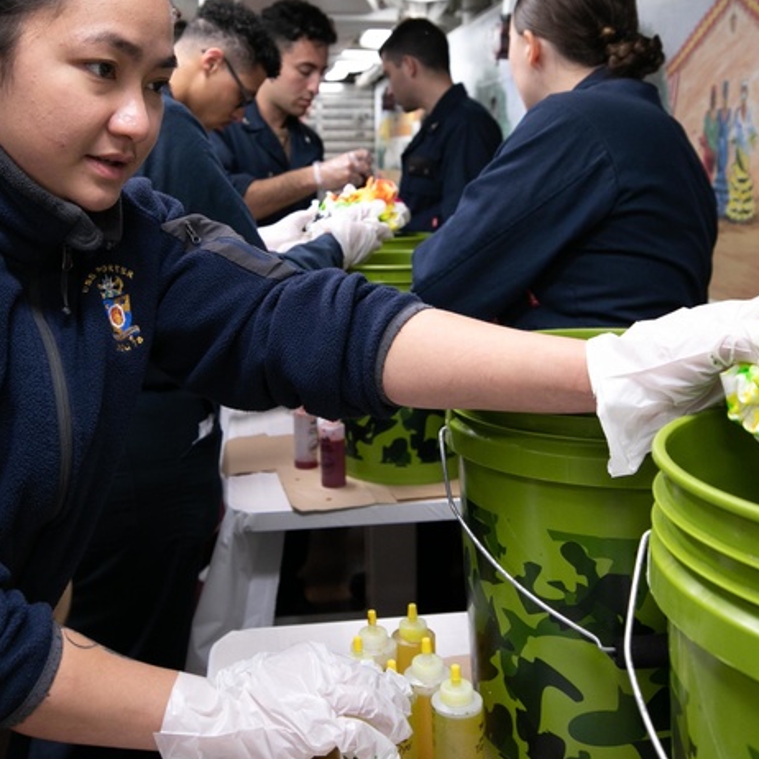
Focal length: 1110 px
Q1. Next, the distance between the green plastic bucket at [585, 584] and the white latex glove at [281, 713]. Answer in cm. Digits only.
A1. 25.2

